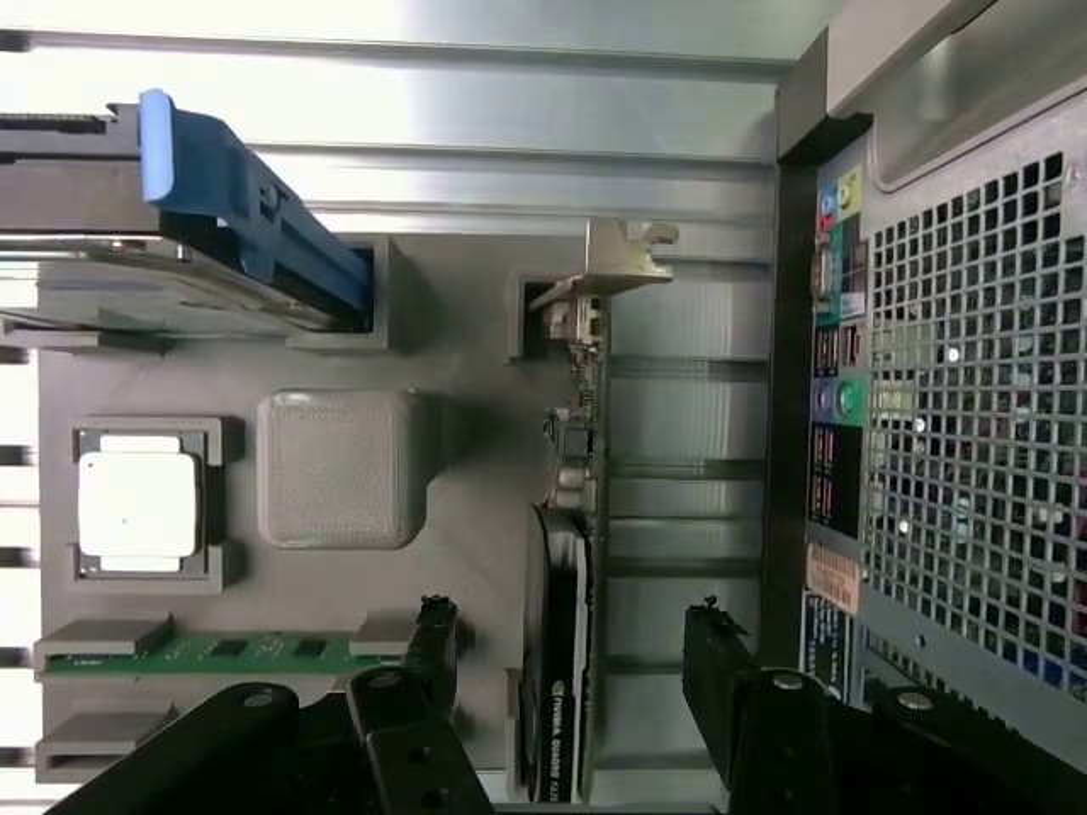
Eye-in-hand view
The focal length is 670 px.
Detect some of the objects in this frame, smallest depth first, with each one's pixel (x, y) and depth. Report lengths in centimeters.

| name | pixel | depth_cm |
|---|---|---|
| hard drive blue bracket | [192, 163] | 10.1 |
| green RAM module | [330, 654] | 24.2 |

